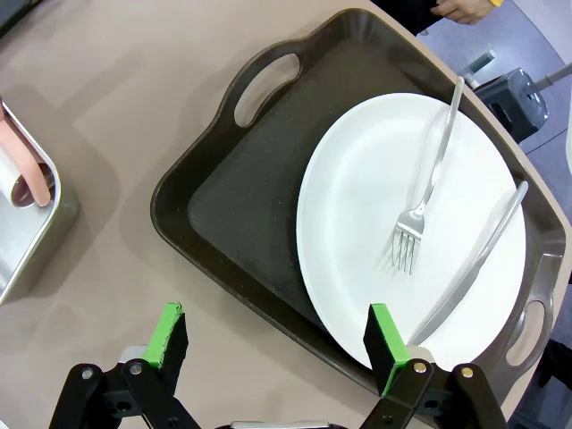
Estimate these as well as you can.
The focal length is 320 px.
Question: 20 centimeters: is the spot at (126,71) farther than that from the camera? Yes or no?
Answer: yes

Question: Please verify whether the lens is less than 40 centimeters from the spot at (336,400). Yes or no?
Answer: yes

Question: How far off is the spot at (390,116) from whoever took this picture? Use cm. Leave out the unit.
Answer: 26.8

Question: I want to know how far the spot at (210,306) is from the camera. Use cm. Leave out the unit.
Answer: 23.1

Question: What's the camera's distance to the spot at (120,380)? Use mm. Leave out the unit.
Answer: 83

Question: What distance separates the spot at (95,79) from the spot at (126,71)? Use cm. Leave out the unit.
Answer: 3.0

